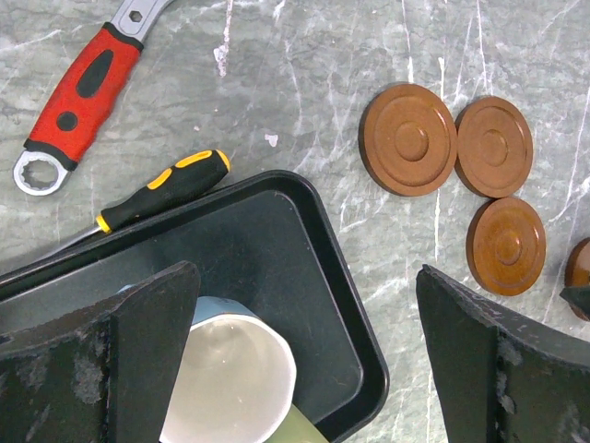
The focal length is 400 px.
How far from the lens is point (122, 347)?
0.313ft

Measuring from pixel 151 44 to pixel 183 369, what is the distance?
256 mm

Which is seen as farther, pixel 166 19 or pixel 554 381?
pixel 166 19

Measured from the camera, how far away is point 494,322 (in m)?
0.086

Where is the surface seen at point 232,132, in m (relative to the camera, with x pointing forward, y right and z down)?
(0.341, -0.052, -0.075)

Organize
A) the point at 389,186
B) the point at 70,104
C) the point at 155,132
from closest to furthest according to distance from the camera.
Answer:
the point at 70,104 < the point at 155,132 < the point at 389,186

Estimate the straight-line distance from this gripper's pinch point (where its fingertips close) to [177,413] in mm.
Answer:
150

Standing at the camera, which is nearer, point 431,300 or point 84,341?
point 84,341

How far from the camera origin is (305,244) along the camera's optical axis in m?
0.359

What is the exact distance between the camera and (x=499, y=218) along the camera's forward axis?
1.379 ft

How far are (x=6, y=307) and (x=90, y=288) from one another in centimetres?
5.3

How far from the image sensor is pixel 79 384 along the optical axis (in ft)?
0.262

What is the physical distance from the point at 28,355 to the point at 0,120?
11.44 inches

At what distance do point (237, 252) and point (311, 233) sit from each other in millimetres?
67

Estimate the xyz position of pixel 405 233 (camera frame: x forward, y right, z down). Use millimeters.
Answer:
(393, 111, 12)

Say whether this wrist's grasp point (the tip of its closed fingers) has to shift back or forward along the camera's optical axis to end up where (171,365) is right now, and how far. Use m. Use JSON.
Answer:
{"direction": "back", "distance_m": 0.024}

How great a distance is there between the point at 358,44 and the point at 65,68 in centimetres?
24.8

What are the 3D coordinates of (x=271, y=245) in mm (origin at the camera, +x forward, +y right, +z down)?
(350, -20, 21)

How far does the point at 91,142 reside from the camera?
12.02 inches

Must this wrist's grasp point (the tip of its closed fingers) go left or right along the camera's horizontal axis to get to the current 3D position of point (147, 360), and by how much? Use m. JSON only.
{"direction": "left", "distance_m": 0.044}

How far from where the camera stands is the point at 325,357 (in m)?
0.364

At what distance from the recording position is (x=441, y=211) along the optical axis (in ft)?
1.335

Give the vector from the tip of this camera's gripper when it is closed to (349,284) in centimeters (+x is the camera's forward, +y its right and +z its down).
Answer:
(19.8, 4.5, 3.7)

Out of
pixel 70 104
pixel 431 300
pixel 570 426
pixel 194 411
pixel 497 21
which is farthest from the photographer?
pixel 497 21

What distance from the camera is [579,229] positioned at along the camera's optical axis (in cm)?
47.3

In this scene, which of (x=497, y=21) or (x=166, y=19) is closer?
(x=166, y=19)

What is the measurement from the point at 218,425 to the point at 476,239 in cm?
31.1
